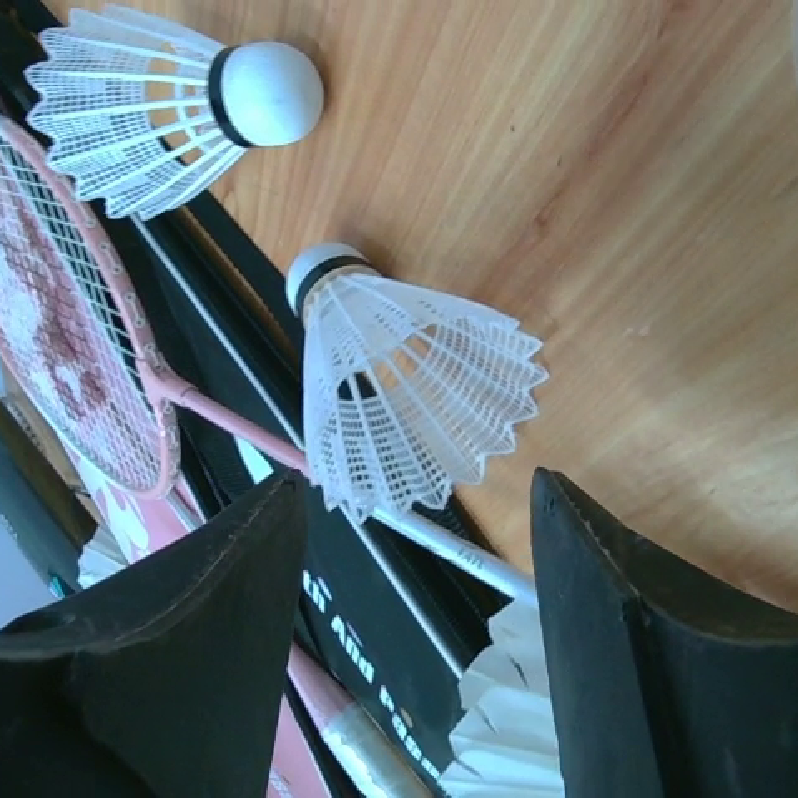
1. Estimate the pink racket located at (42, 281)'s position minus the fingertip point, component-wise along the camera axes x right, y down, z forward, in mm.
-180, -74, 199
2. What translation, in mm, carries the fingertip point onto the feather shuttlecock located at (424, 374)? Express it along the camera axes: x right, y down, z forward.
7, -23, 36
